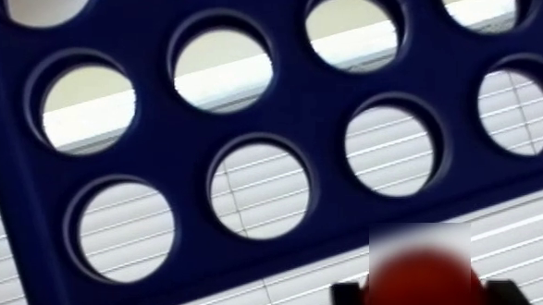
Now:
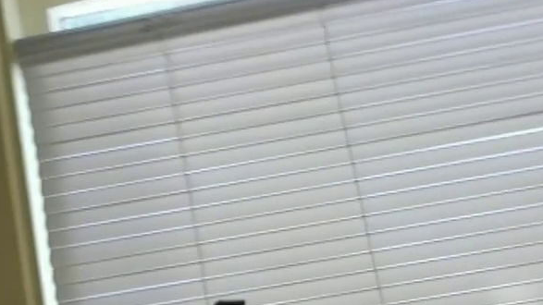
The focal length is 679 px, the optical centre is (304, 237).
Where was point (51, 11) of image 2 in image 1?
out of view
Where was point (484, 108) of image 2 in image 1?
hidden
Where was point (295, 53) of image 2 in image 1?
hidden
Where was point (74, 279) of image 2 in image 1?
out of view
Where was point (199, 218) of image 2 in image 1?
out of view
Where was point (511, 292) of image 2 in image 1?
out of view
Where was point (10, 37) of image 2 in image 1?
out of view
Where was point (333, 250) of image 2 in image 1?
out of view
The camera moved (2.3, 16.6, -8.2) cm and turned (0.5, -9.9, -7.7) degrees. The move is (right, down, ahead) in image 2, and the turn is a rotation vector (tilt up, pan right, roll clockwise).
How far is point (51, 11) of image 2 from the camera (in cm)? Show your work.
Match in image 1: out of view, so can't triangulate
Estimated depth ~ 84.5 cm
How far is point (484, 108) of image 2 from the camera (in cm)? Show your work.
Match in image 1: hidden, so can't triangulate
Estimated depth ~ 77.5 cm
